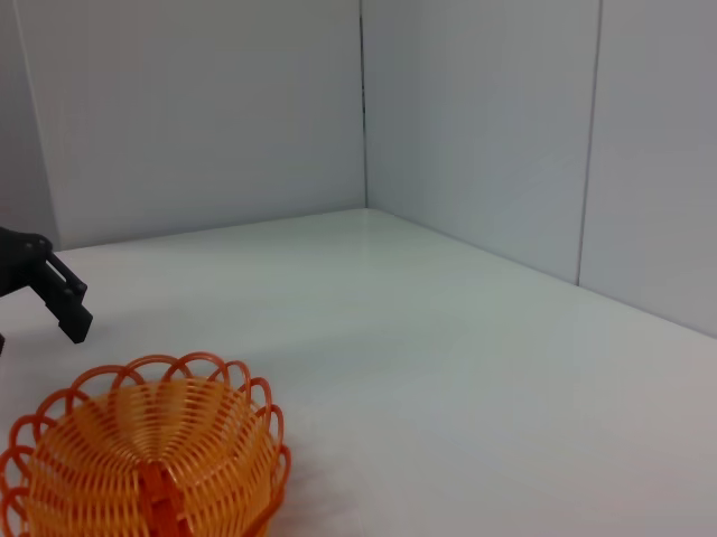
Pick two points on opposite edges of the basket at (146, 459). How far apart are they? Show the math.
Actual size ≈ 12.8 cm
Edges: (9, 444), (285, 444)
Apparent size = 285 − 9 = 276 px
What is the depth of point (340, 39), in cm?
84.7
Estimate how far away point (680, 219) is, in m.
0.505
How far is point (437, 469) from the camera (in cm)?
35.9
